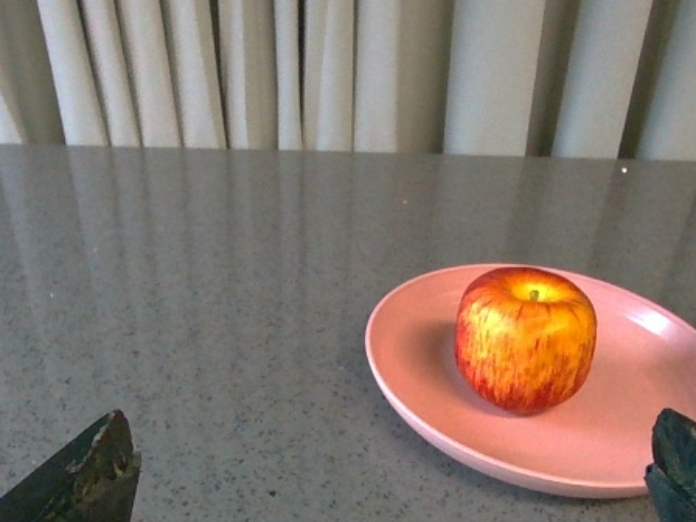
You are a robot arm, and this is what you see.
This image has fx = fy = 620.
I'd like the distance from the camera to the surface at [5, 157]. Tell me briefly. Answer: The depth is 70.0 centimetres.
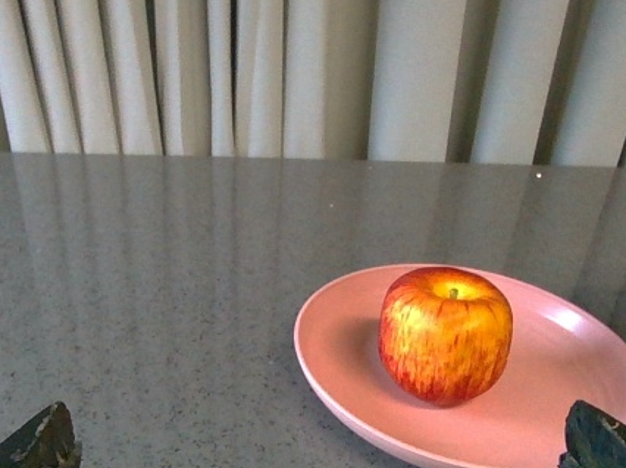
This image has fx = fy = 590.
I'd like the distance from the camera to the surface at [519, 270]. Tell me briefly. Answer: The depth is 50.5 centimetres.
